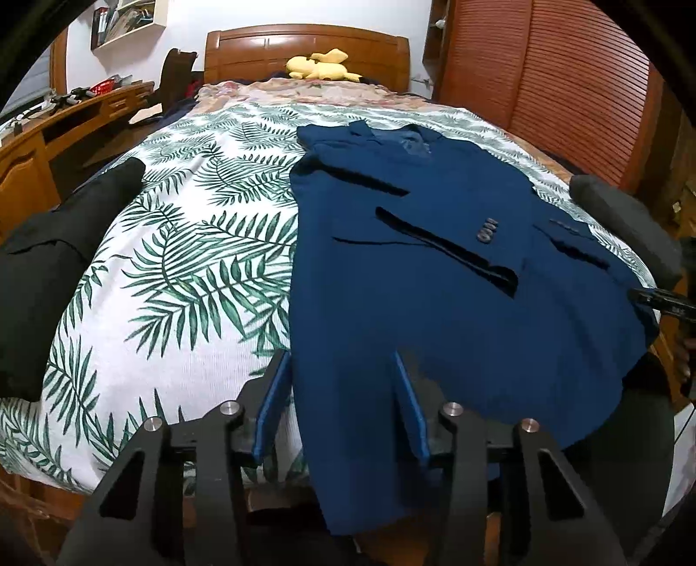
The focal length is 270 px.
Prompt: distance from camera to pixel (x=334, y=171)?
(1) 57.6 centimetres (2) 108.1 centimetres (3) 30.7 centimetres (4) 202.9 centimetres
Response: (3)

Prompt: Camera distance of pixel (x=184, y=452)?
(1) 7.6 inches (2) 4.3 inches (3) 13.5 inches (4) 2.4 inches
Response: (4)

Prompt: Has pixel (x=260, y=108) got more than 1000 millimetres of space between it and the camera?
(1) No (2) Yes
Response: (1)

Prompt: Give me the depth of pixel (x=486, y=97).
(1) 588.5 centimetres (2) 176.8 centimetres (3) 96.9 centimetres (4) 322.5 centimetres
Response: (3)

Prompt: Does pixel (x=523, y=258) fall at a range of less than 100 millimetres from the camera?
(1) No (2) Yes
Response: (1)

